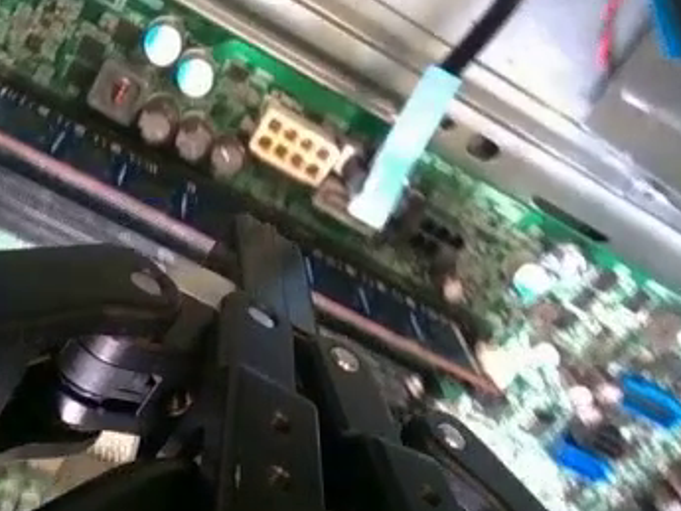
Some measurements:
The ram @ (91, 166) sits 16.0 centimeters from the camera.
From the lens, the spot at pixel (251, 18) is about 18.3 centimeters away.
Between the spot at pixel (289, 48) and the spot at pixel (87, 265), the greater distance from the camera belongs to the spot at pixel (289, 48).
